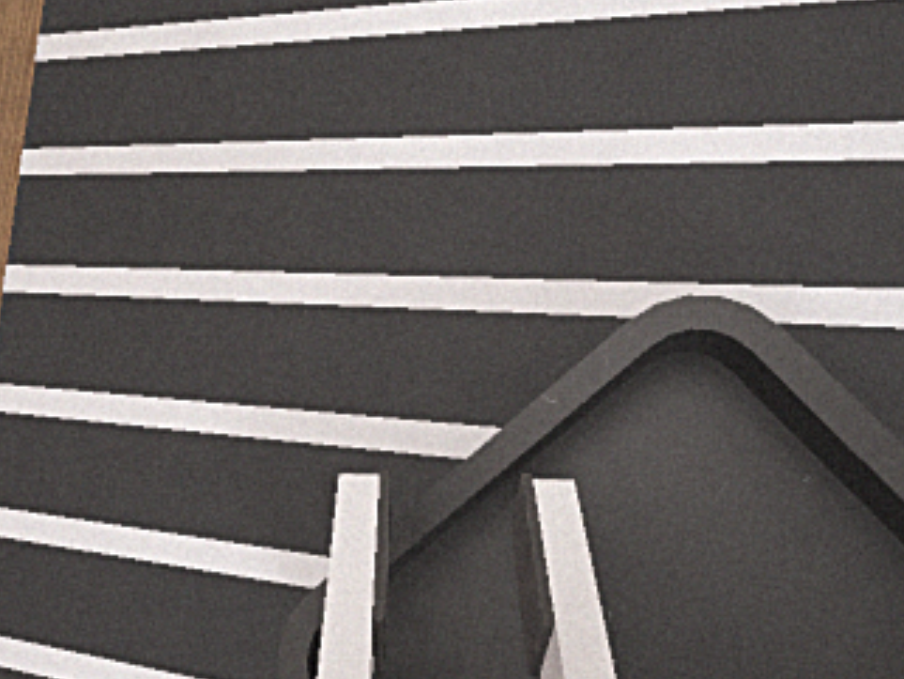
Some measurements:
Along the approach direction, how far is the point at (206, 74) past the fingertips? 4.8 inches
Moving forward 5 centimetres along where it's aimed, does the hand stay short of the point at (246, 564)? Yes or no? no
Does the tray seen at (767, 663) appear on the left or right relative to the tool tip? right
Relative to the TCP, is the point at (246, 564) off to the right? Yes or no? no
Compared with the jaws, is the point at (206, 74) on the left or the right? left
